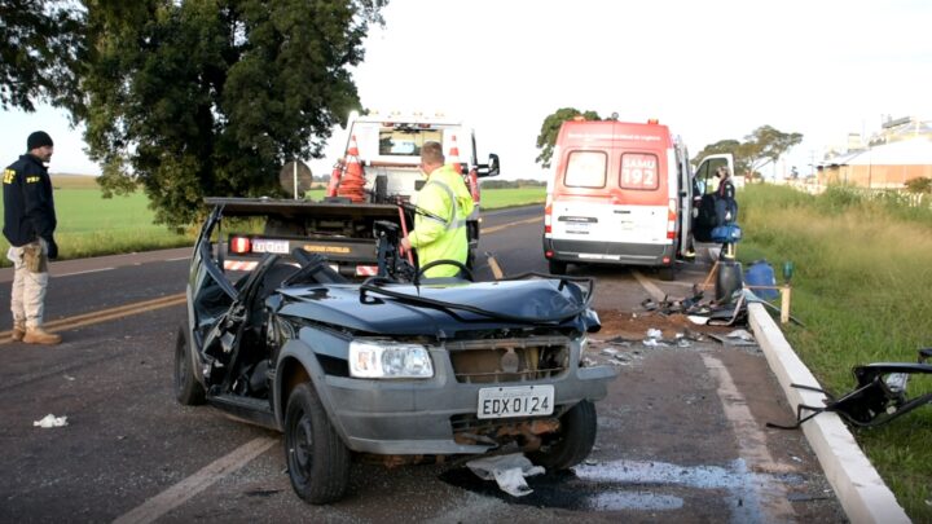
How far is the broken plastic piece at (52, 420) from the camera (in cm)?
653.1
